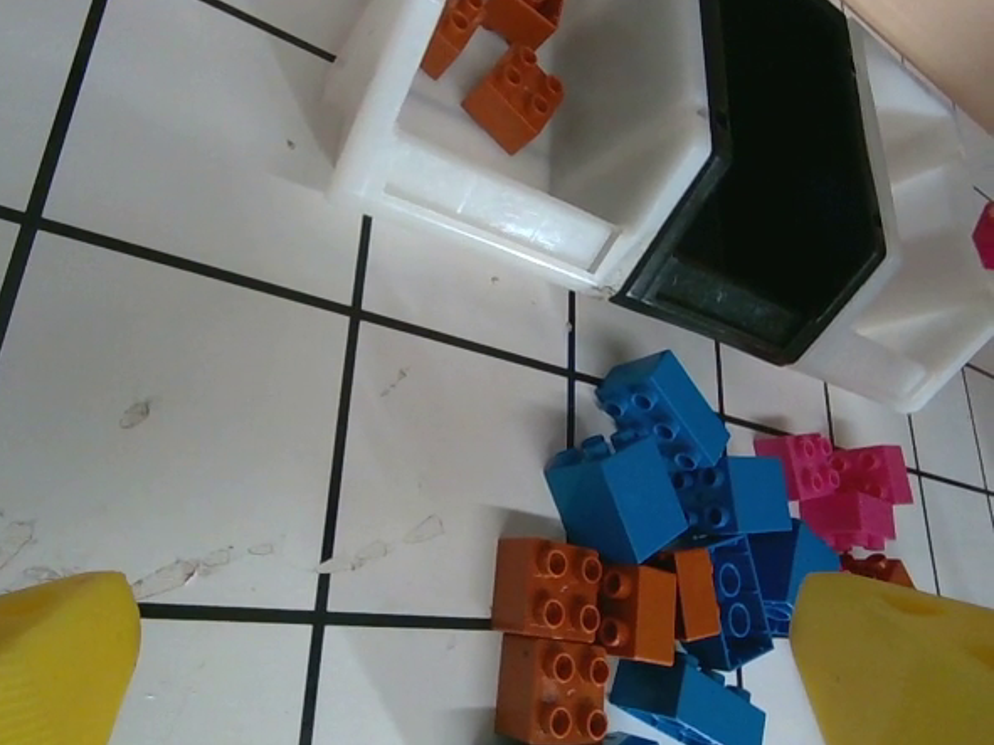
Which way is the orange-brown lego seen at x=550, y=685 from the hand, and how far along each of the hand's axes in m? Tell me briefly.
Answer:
Looks like 0.030 m right, 0.118 m down and 0.078 m forward.
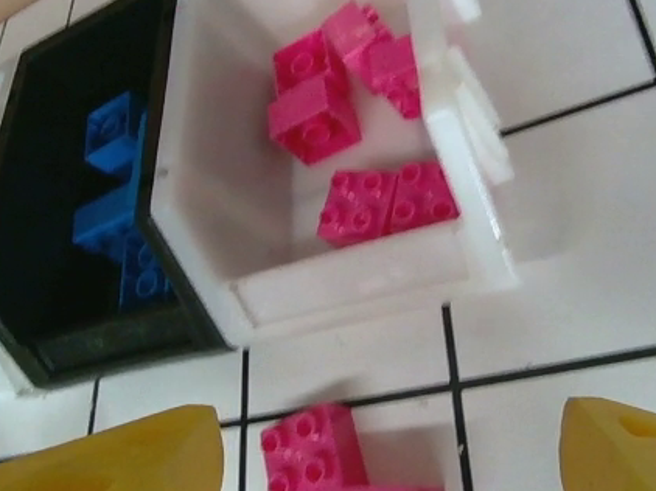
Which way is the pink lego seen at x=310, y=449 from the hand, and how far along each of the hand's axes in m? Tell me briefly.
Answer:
Looks like 0.026 m left, 0.108 m down and 0.094 m forward.
